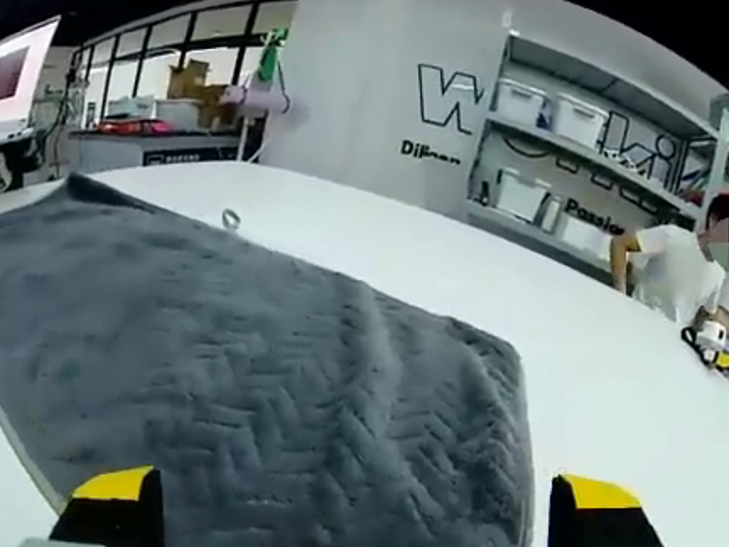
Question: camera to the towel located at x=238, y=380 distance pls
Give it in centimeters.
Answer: 19.5 cm

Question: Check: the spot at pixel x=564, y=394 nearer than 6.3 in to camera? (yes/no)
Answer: no

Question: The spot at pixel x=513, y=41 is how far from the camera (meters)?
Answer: 1.636 m

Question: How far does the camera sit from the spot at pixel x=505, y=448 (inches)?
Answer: 6.9 in

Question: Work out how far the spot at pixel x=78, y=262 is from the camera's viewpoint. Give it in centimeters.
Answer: 26.6 cm

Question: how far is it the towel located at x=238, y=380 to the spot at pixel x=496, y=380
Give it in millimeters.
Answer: 191 mm

